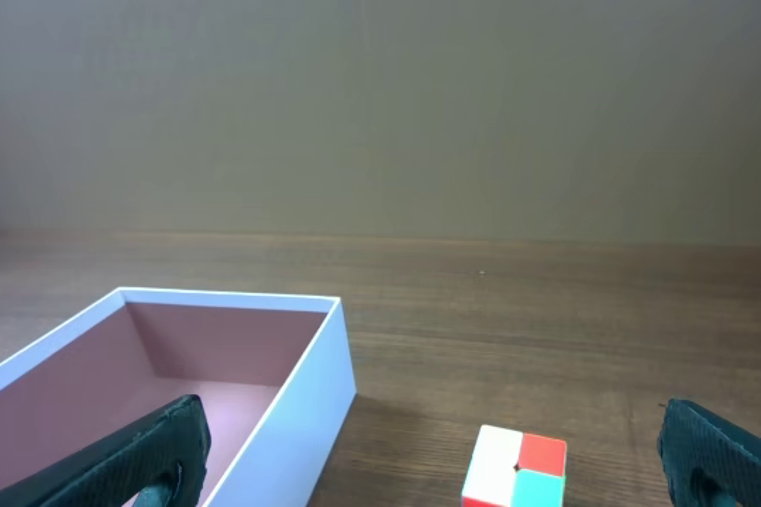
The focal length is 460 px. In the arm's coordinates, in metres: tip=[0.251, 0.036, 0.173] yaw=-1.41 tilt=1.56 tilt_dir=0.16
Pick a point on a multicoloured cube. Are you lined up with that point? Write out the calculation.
Multicoloured cube: at (516, 471)
Going straight down, the gripper lands: below the image
Gap right in the image ≈ 0.036 m
Gap up in the image ≈ 0.101 m
Image right, in the arm's axes = (cos(yaw), sin(yaw)) = (cos(-1.41), sin(-1.41)) = (0.160, -0.987)
Image up, in the arm's axes = (-sin(yaw), cos(yaw)) = (0.987, 0.160)
Move = gap right · image right + gap up · image up = 0.036 · (0.160, -0.987) + 0.101 · (0.987, 0.160) = (0.105, -0.019) m
Target = tip + move = (0.251, 0.036) + (0.105, -0.019) = (0.356, 0.017) m
Length of the move = √(0.105² + (-0.019)²) = 0.107 m
Lined up (within 0.02 m)? 0.107 ≥ 0.02, so no
